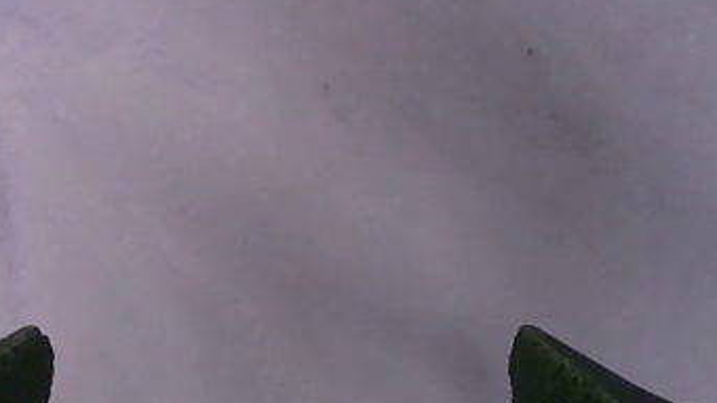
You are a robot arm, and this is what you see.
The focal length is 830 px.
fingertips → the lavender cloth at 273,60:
3.4 inches
